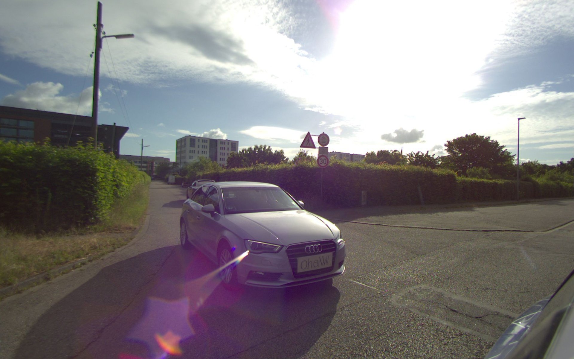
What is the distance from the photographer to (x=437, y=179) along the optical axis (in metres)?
20.3

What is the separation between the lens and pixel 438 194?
20166mm

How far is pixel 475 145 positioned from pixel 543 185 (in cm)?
1056

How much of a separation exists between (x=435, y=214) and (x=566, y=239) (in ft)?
16.8

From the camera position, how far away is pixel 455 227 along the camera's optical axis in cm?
954

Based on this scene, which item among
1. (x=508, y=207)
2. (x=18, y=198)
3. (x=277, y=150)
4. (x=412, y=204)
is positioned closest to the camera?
(x=18, y=198)

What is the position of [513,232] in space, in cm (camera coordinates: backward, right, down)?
(-908, 704, 165)

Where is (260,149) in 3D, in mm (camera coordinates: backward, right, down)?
(-29785, -2313, -2529)

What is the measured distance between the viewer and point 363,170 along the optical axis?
1552cm

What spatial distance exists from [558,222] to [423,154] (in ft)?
101

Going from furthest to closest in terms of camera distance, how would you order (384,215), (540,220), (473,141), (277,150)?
1. (473,141)
2. (277,150)
3. (540,220)
4. (384,215)

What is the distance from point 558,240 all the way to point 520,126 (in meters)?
29.4

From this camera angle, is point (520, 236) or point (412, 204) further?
point (412, 204)

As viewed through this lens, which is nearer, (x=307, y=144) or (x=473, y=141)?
(x=307, y=144)

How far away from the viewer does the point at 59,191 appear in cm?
744

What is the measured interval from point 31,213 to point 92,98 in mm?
6084

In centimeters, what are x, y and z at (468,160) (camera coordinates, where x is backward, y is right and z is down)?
(-4674, 2919, -229)

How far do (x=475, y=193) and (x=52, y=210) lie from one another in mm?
28041

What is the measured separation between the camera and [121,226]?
8.17 metres

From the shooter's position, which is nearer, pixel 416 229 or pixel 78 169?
pixel 78 169

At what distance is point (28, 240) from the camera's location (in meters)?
6.04

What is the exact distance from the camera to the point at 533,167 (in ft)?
171

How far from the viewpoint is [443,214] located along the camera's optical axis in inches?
539
